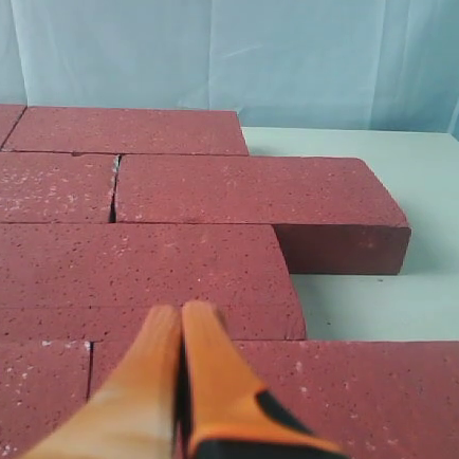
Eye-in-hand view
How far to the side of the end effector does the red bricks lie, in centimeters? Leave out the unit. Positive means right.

-5.2

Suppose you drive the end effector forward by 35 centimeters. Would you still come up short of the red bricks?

no

